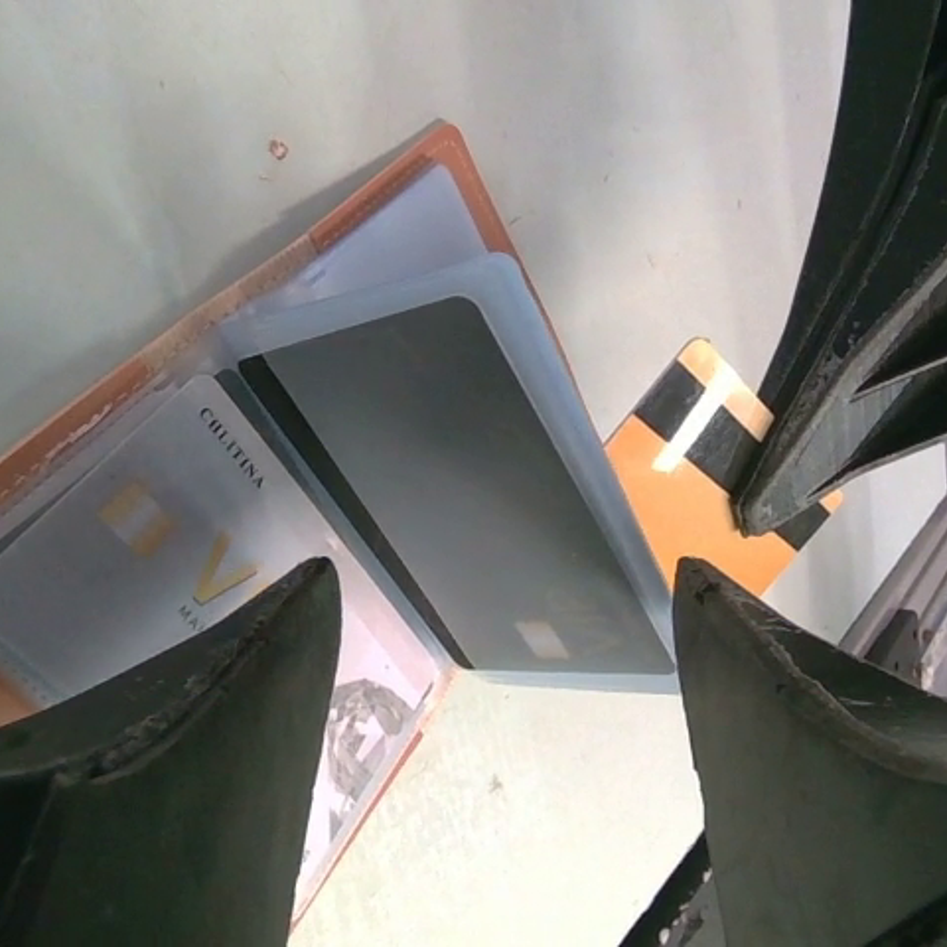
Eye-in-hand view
Tell me which way, left or right, the TCP should go for the thin tan credit card at (685, 438). Reply in plain English. -> Pretty sure it's right.
i need the depth for the thin tan credit card at (685, 438)
Reply in plain English. -> Somewhere near 16.8 cm.
